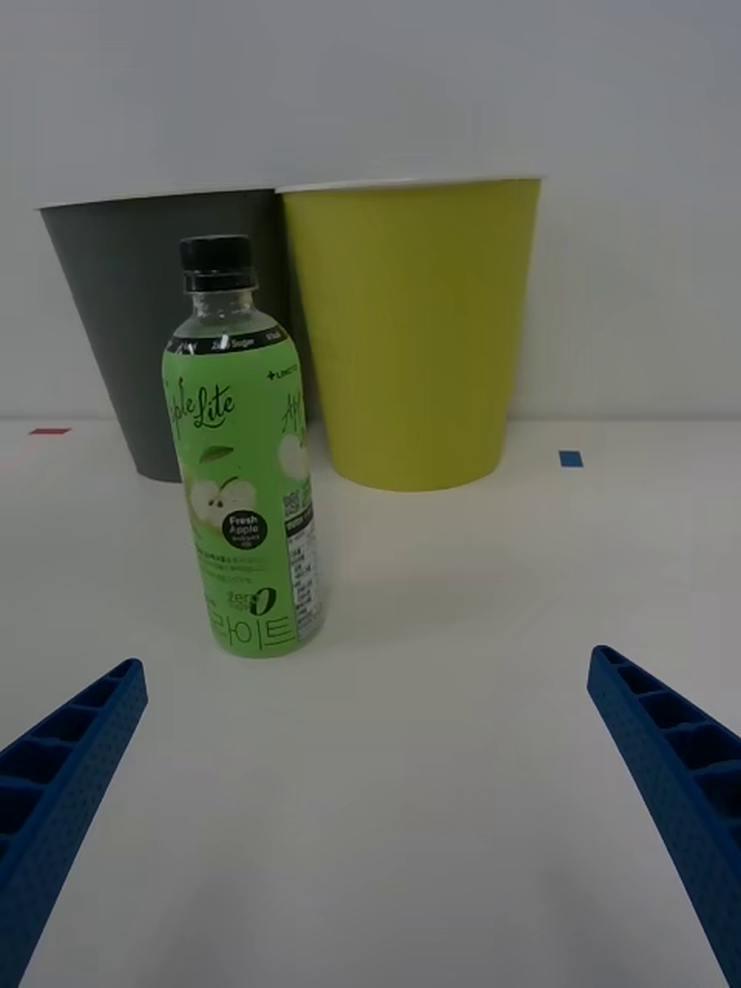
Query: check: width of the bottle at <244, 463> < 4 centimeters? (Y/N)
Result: N.
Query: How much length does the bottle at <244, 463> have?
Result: About 20.4 centimeters.
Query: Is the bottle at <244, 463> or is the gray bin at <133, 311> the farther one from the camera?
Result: The gray bin.
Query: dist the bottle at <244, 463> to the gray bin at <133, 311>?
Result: About 25.6 centimeters.
